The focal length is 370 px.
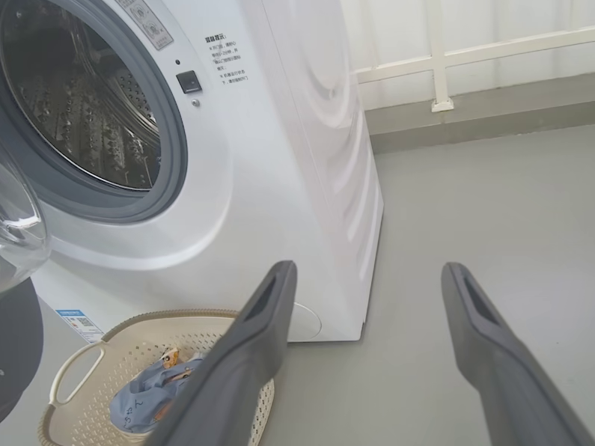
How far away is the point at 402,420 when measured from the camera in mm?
506

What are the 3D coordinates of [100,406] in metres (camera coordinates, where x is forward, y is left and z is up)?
(0.619, 0.311, -0.293)

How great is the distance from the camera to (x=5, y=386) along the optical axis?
0.410m

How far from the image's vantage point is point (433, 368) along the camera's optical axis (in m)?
0.554

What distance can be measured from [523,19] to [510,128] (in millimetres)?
340

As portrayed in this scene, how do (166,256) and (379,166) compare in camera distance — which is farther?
(379,166)

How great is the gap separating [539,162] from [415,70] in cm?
53.4

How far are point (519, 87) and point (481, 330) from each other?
1.439 metres

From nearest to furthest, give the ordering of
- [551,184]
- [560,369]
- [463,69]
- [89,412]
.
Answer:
1. [560,369]
2. [89,412]
3. [551,184]
4. [463,69]

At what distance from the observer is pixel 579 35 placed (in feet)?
3.279

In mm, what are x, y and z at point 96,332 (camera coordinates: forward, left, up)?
(809, 406, -225)

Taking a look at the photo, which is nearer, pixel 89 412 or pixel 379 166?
pixel 89 412

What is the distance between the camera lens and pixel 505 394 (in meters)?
0.063

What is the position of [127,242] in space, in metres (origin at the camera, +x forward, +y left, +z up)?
(0.637, 0.269, -0.033)

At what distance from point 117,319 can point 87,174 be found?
10.90 inches

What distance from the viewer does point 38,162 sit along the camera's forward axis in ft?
2.085

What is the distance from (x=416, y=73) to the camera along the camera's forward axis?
127.6cm

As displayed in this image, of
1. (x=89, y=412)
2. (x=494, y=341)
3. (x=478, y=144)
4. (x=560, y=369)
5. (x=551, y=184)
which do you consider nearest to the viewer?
(x=494, y=341)

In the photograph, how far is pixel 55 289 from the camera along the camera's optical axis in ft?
2.442

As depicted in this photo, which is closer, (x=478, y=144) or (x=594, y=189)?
(x=594, y=189)

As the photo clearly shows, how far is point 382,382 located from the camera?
56.7 centimetres

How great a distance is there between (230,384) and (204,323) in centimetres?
60.7

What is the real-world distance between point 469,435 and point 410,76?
1.180m
